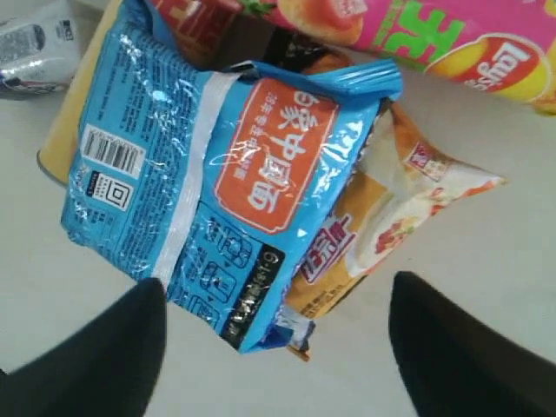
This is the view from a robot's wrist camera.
1. What's the vertical misalignment between the gripper heading and the blue bag at 209,182, seen in the wrist cam? In cm, please.
up: 0.8
2. Is the closest approach of the TCP's axis to the orange bag at 391,218 within 2.4 centimeters? Reply YES or NO.
NO.
3. Robot, how far forward along the tool axis is the orange bag at 391,218 from your fingertips? In cm, please.
7.2
4. How far forward is the blue bag at 209,182, measured from the fingertips along where the gripper points? In cm, please.
8.1
